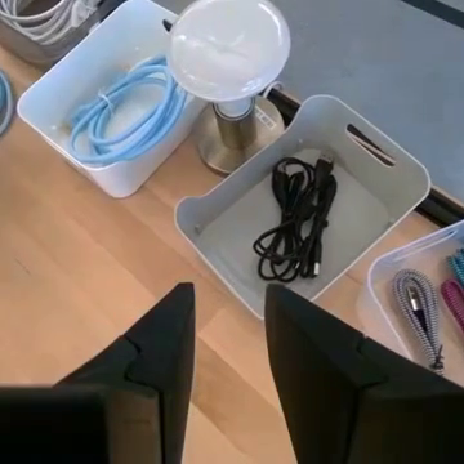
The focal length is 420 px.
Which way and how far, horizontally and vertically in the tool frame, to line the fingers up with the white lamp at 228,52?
Shift 1.5cm to the right and 7.0cm up.
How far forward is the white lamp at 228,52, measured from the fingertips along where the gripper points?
About 24.6cm, forward only.
